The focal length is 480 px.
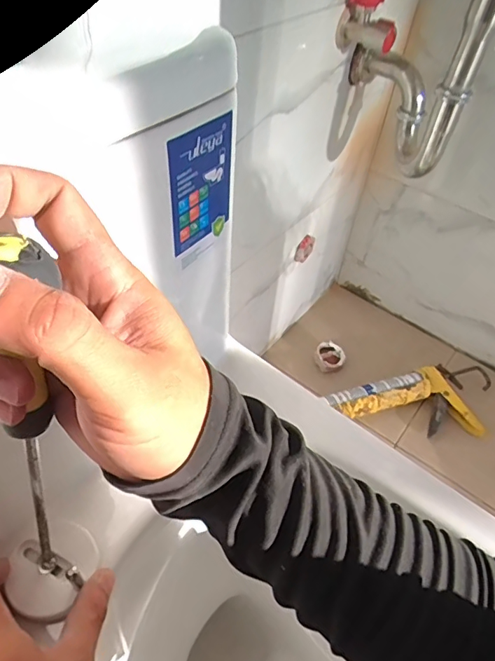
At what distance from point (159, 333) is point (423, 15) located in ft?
2.601

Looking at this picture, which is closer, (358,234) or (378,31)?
(378,31)

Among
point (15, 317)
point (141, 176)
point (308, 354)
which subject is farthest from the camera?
point (308, 354)

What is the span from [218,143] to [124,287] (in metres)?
0.155

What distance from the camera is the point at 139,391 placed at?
0.527 ft

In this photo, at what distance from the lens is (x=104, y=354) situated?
0.498 feet

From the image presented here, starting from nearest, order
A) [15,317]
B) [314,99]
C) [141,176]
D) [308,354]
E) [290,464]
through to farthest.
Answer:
[15,317], [290,464], [141,176], [314,99], [308,354]

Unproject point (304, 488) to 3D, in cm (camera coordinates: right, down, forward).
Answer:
(2.6, 7.2, 21.9)

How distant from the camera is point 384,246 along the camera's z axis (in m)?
0.996

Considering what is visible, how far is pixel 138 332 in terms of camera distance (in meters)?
0.178

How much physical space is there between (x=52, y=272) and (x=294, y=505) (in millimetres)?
144

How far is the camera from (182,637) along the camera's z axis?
447 millimetres

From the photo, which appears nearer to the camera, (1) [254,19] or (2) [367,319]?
(1) [254,19]

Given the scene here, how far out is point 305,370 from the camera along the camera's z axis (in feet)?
3.143

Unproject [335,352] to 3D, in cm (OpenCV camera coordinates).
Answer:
(17.3, 4.3, 95.1)

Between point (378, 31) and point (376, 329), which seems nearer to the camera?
point (378, 31)

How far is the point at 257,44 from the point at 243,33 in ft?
0.089

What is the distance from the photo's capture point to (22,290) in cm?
14.2

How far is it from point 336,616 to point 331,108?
646 millimetres

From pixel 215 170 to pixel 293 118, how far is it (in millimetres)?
354

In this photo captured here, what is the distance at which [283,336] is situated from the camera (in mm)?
1000

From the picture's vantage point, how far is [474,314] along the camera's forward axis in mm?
950

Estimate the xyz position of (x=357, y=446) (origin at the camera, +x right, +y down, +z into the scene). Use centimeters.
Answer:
(9.2, 9.7, 40.2)
